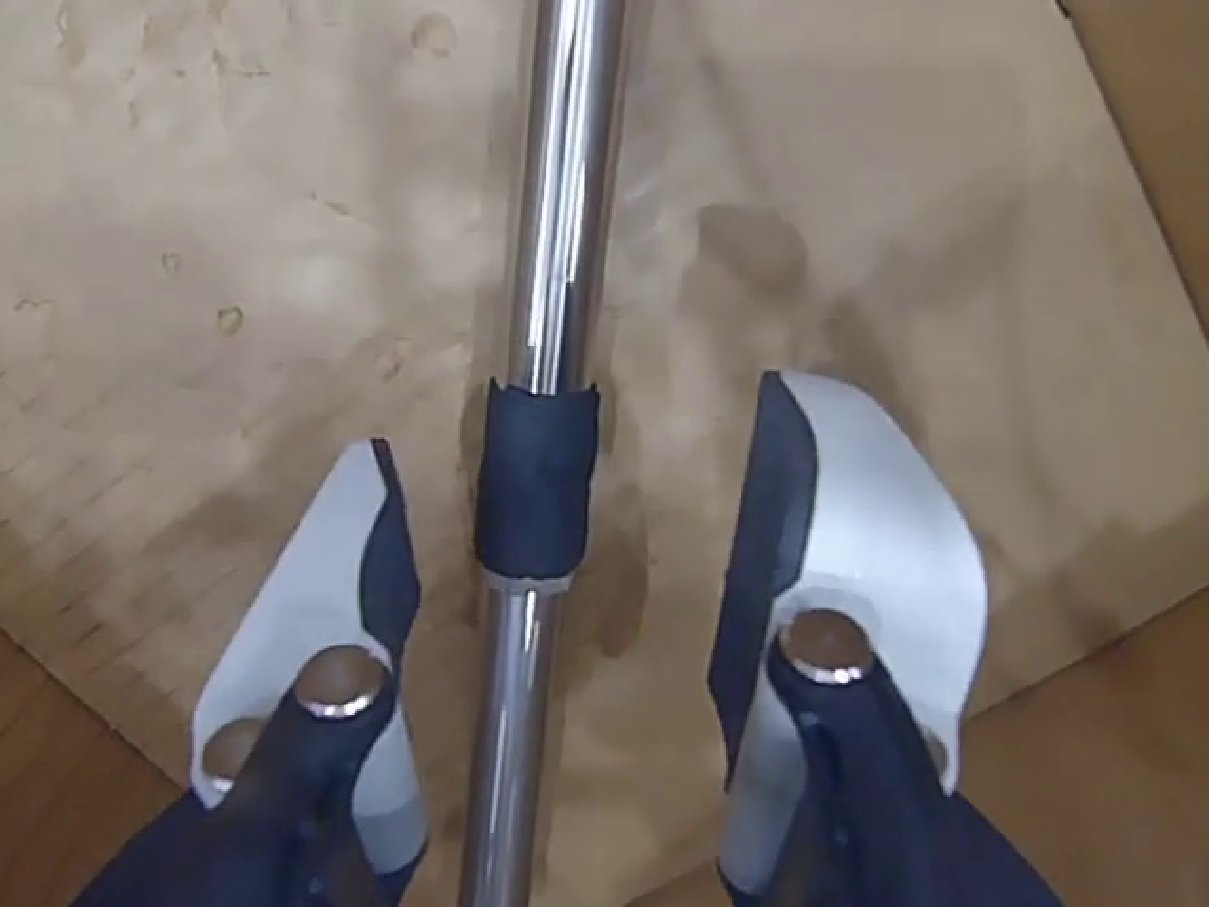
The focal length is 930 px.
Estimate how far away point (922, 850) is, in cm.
7.2
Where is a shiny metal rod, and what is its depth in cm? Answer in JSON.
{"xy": [580, 29], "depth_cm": 13.5}
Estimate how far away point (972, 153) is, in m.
0.163
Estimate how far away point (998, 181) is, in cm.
16.5
